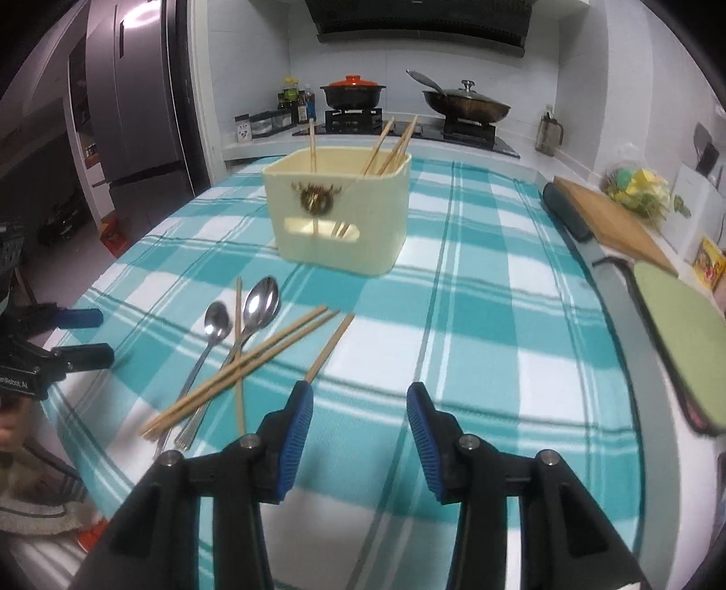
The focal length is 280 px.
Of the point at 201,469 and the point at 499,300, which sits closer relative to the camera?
the point at 201,469

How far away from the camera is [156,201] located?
3.203ft

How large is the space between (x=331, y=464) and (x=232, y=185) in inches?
27.11

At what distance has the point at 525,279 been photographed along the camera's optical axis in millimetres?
324

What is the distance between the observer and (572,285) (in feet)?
1.038

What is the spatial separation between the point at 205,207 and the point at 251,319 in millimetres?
427

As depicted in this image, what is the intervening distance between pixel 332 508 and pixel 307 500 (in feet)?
0.061

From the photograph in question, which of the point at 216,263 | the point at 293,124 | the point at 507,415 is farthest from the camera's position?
the point at 293,124

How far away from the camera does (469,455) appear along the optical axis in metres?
0.069

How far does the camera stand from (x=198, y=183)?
2.751 ft

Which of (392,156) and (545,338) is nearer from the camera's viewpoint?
(545,338)

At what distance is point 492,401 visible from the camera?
21.2cm

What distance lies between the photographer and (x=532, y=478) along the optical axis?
61 millimetres

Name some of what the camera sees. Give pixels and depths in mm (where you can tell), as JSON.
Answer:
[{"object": "cloth-covered table", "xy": [498, 318], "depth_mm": 278}, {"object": "wok", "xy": [464, 107], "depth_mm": 659}, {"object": "green mat", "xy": [680, 331]}, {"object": "wooden cutting board", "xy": [612, 223]}, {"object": "orange-lidded pot", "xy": [352, 93], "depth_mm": 761}]

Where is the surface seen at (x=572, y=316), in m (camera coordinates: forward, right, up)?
(0.275, 0.270, -0.003)

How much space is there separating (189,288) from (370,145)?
628 millimetres

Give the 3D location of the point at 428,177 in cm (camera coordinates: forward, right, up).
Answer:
(59.1, 16.7, 32.4)

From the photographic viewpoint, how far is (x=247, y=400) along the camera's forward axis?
220 mm
